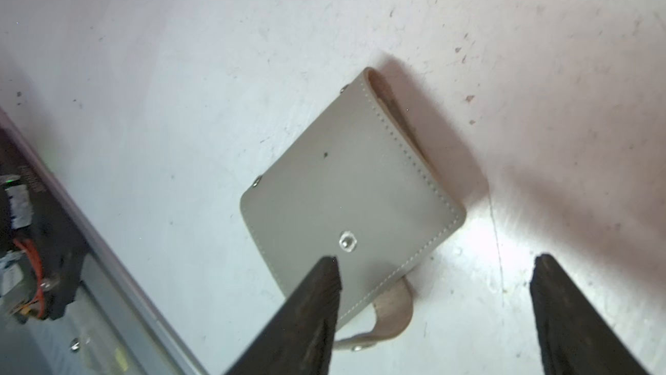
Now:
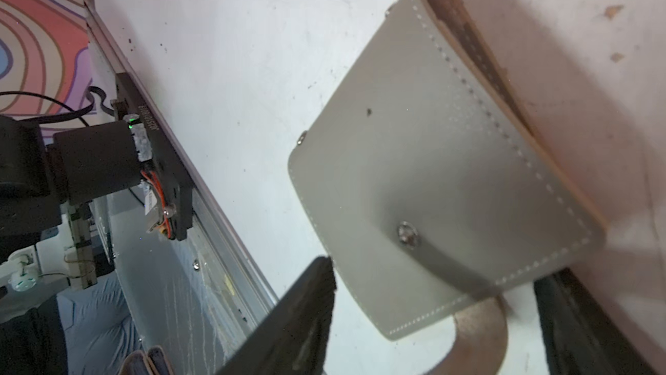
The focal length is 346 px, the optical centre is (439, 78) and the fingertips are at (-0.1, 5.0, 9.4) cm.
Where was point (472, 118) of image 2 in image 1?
[396, 155]
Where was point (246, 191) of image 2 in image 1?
[170, 244]
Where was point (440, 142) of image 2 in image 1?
[374, 171]
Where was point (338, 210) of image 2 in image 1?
[289, 234]
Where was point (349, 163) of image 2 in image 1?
[305, 194]
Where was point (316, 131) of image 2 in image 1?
[272, 174]
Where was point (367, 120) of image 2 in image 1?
[324, 160]
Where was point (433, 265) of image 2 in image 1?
[363, 262]
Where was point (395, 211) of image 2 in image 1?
[339, 227]
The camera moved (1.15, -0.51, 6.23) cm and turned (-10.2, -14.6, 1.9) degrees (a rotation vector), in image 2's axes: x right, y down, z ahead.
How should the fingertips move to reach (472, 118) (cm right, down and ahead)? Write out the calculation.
Match in image 1: (396, 155)
Lens distortion: small, but non-square pixels can throw off triangulation
Depth ~ 8.1 cm
Right of the camera = (x - centre x) * depth / focal length = (472 - 439) * 8.1 / 346 = 0.8 cm
Down from the camera = (y - centre y) * depth / focal length = (118 - 78) * 8.1 / 346 = 0.9 cm
Offset = (right, down, depth) - fingertips = (0.8, 0.9, 8.1) - (-0.1, 5.0, 9.4) = (0.9, -4.1, -1.3) cm
Would the fingertips close on that exact spot? no
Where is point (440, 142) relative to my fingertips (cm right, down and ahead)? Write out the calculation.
Match in image 1: (374, 171)
Lens distortion: small, but non-square pixels can throw off triangulation
Depth ~ 8.8 cm
Right of the camera = (x - centre x) * depth / focal length = (440 - 439) * 8.8 / 346 = 0.0 cm
Down from the camera = (y - centre y) * depth / focal length = (142 - 78) * 8.8 / 346 = 1.6 cm
Offset = (right, down, depth) - fingertips = (0.0, 1.6, 8.8) - (-0.1, 5.0, 9.4) = (0.1, -3.4, -0.6) cm
Would the fingertips close on that exact spot? no
